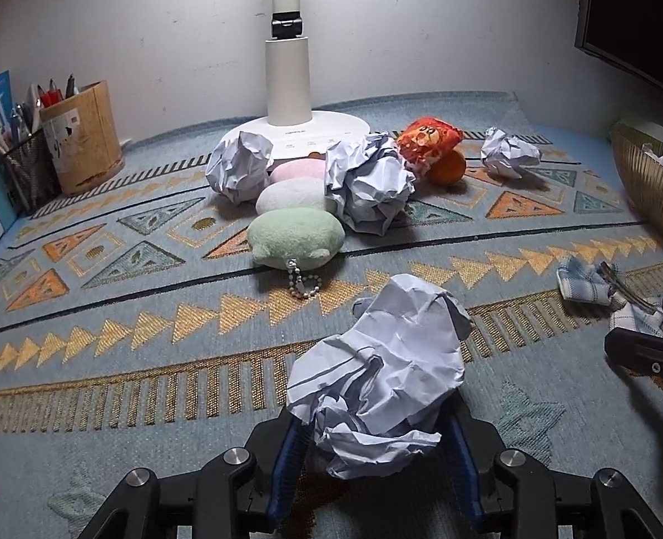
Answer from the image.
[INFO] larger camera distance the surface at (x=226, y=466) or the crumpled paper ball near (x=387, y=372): crumpled paper ball near (x=387, y=372)
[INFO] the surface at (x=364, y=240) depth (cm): 21.5
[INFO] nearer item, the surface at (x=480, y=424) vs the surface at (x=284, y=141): surface at (x=480, y=424)
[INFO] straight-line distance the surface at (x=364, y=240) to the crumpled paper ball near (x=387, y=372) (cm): 12.8
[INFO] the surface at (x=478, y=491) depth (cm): 6.0
